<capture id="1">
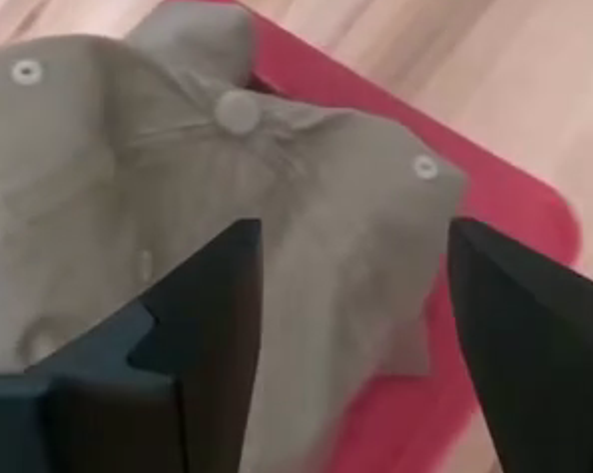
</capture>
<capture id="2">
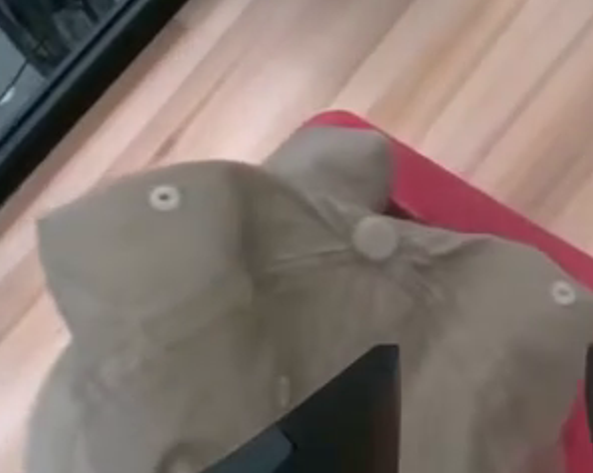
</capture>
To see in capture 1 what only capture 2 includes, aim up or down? Up.
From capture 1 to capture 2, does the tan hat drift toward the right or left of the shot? Right.
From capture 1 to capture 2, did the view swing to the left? Yes.
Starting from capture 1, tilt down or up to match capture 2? Up.
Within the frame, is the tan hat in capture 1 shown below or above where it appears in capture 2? Above.
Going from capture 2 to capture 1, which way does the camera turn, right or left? Right.
